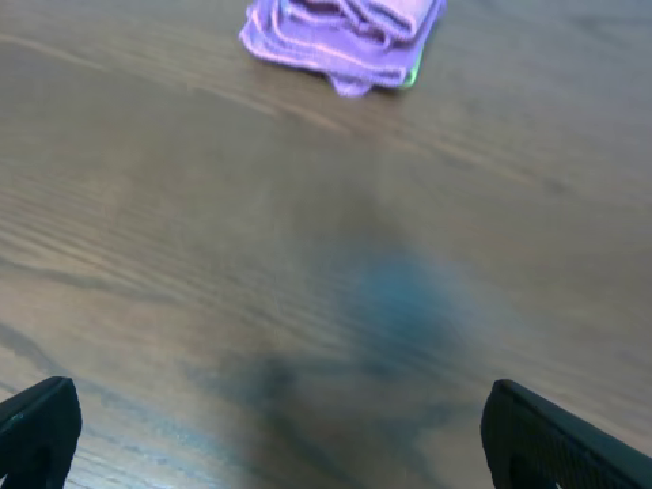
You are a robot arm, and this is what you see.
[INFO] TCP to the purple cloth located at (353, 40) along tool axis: 321 millimetres
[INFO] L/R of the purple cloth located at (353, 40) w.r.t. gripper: right
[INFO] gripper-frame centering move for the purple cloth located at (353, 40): right by 61 millimetres, up by 65 millimetres
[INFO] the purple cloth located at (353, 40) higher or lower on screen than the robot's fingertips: higher
